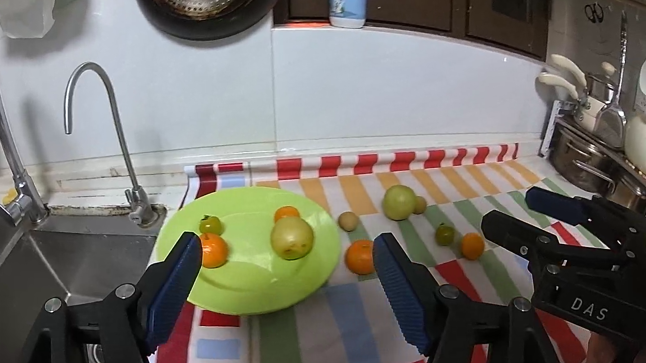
**Question:** Which way, right or left in the camera view, would the small green tomato at (210,224) need to slide to close the horizontal gap with the green apple?
**Answer:** Right.

**Question:** To tow the mandarin at (215,250) over to the small tan fruit at (348,221), which way should the robot drag it, left or right?
**Answer:** Right.

**Question:** If you tore the picture into two strips with a vertical tear separating the small green tomato at (210,224) from the green apple, which strip would the green apple be on, the right or left strip?
**Answer:** Right.

